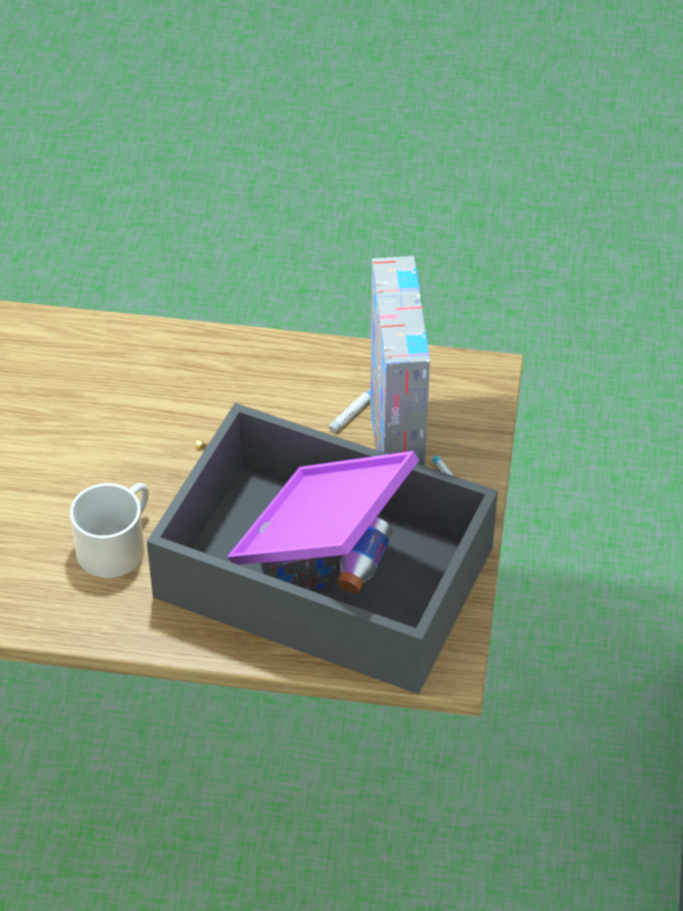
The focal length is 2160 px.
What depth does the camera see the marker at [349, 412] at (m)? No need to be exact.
3.0 metres
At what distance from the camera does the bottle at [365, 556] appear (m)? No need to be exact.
2.7 metres
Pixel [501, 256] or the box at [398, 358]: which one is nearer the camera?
the box at [398, 358]
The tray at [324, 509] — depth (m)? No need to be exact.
2.8 metres
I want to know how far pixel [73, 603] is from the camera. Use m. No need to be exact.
2.8 metres
